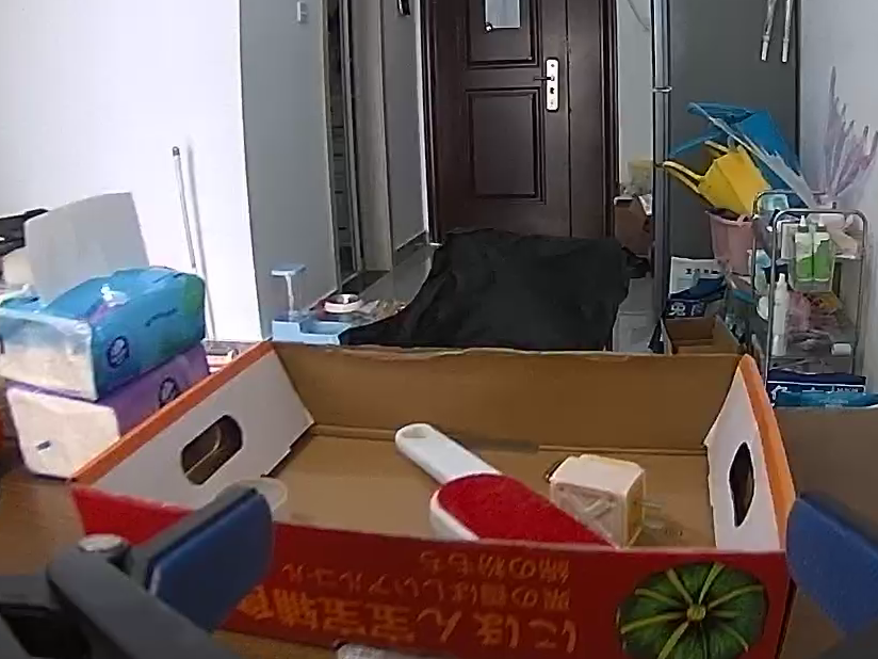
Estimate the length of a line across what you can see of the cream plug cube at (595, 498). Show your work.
True size ≈ 4.8 cm
Edges: (549, 490), (642, 507)
Apparent size = √((642 − 549)² + (507 − 490)²) = 95 px
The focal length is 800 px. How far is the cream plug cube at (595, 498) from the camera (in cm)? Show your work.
Distance = focal length × true size ÷ apparent size = 800 × 4.8 ÷ 95 = 40.4 cm
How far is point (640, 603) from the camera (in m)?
0.283
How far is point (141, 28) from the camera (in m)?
2.515
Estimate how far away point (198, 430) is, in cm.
42.1
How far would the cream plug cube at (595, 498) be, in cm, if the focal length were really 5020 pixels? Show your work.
Distance = focal length × true size ÷ apparent size = 5020 × 4.8 ÷ 95 = 253.6 cm
